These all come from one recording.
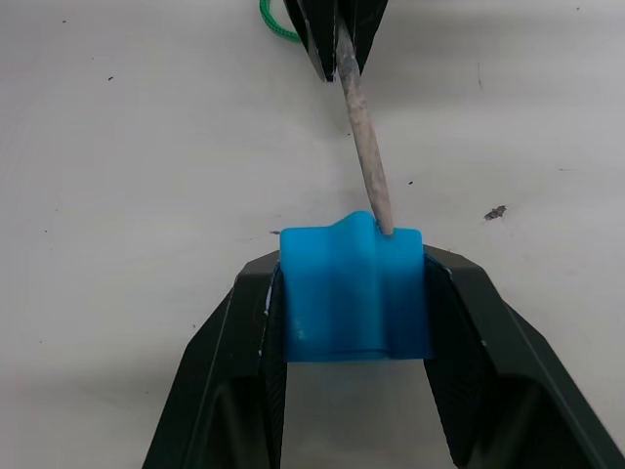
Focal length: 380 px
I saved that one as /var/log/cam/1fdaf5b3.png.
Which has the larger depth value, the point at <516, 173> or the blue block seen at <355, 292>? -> The point at <516, 173>
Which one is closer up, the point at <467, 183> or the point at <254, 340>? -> The point at <254, 340>
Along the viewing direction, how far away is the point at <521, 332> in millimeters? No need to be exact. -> Approx. 61mm
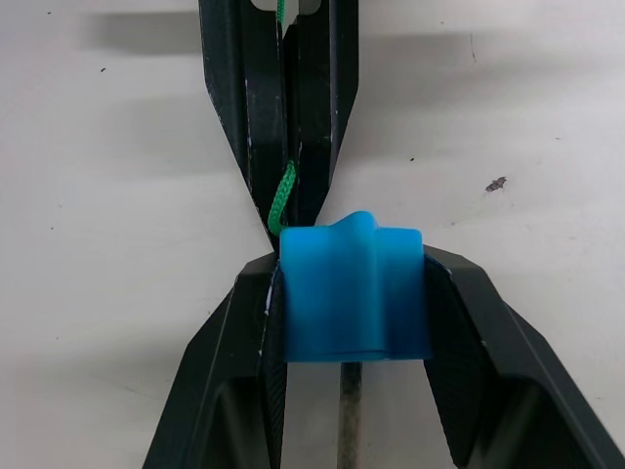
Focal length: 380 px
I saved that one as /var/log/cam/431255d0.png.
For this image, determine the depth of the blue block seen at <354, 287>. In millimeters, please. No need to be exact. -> Approx. 76mm
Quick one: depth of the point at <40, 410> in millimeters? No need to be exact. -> Approx. 89mm
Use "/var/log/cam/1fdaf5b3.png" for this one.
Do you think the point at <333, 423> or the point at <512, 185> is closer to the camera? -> The point at <333, 423>
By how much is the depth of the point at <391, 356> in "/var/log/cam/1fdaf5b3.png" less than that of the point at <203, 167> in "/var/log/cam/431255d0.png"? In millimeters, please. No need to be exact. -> 32mm
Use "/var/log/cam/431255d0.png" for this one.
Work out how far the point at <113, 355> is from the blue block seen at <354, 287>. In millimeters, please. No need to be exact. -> Approx. 63mm
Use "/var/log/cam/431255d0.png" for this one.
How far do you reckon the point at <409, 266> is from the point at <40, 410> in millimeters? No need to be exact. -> Approx. 92mm
